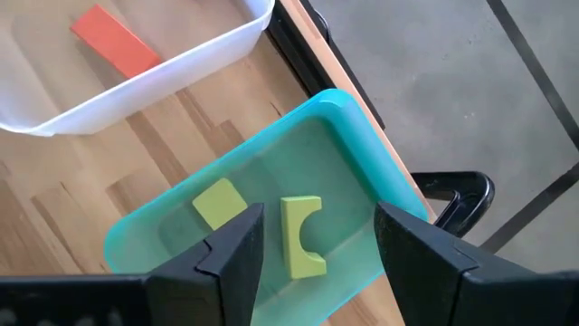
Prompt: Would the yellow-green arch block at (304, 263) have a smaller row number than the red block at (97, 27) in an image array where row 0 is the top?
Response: No.

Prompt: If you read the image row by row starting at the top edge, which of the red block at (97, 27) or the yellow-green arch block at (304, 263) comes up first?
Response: The red block.

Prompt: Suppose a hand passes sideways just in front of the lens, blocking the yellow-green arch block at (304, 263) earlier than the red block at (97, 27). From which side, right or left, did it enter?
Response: Right.

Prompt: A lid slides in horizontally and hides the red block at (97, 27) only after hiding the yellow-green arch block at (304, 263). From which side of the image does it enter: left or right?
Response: Right.

